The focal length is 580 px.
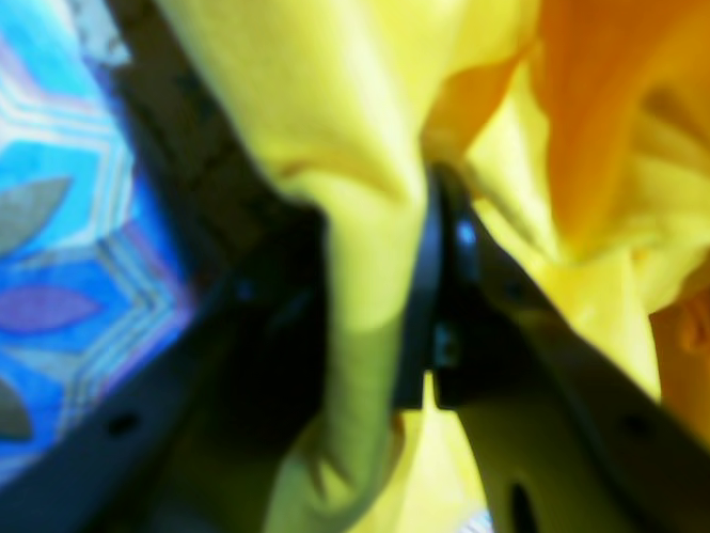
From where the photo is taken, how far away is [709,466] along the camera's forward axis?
0.059m

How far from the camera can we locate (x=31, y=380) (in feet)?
0.339

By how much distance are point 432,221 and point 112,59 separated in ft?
0.193

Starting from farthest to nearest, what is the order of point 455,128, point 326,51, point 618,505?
point 455,128 → point 326,51 → point 618,505

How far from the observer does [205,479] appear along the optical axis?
71 millimetres

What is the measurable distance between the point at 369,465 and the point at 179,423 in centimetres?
5.0

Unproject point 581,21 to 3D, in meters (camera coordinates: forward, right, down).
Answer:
(0.127, 0.052, -0.056)

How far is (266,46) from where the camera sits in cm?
8.3

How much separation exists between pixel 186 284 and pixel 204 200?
0.056 feet

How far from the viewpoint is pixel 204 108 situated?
106mm

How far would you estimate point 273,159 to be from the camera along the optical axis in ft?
0.295

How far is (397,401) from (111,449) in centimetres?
5.4

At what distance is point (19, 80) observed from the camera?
0.089m

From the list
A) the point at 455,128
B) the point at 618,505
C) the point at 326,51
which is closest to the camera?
the point at 618,505

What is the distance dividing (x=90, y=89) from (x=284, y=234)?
0.129 feet

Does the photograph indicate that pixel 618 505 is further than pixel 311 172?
No

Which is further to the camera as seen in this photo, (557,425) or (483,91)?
(483,91)

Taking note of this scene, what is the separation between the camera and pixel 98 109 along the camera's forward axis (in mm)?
96

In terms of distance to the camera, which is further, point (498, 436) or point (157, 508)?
point (498, 436)

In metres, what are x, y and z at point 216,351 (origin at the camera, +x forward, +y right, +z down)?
(0.076, -0.018, 0.011)

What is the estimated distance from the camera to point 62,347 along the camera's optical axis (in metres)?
0.105

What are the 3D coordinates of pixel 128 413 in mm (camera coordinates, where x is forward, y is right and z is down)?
(68, -25, 16)
